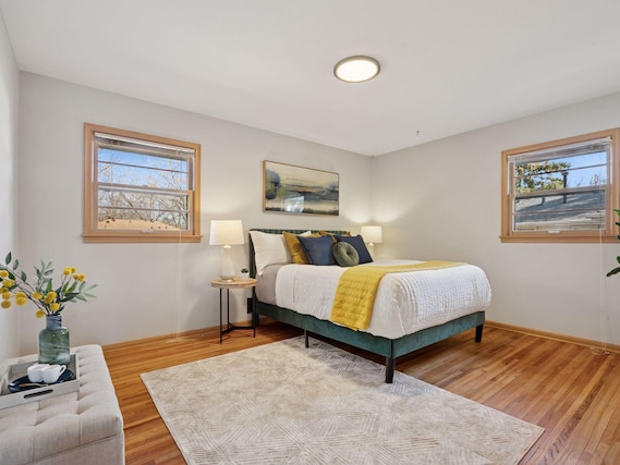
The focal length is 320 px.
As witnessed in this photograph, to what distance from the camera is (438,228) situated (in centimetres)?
449

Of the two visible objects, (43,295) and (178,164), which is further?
(178,164)

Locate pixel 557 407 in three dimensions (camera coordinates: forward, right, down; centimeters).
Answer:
(200, 161, 114)

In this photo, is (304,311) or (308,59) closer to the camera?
(308,59)

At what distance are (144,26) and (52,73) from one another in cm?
131

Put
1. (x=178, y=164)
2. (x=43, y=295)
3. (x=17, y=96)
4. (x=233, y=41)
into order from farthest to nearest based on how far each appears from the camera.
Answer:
1. (x=178, y=164)
2. (x=17, y=96)
3. (x=233, y=41)
4. (x=43, y=295)

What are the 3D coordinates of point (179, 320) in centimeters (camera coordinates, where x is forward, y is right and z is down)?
(355, -144, 98)

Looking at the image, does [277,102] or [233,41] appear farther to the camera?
[277,102]

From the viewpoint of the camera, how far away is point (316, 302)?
2.94 metres

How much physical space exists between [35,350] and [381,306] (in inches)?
120

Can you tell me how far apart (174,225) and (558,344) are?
432 centimetres

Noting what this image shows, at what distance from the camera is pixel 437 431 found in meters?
1.76

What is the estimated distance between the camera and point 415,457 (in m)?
1.55

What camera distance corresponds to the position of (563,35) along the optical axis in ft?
7.08

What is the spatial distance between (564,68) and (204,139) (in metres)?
3.60

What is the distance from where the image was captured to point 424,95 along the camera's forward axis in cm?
312

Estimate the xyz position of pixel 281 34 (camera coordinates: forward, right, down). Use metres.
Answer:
(2.24, -0.20, -1.40)

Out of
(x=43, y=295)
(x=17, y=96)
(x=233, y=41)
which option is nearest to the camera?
(x=43, y=295)

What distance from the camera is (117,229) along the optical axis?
3235 mm

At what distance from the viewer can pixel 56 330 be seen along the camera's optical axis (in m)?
1.56

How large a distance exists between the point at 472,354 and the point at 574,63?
8.75 ft

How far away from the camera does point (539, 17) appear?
1.99 meters

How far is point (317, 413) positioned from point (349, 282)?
3.34ft
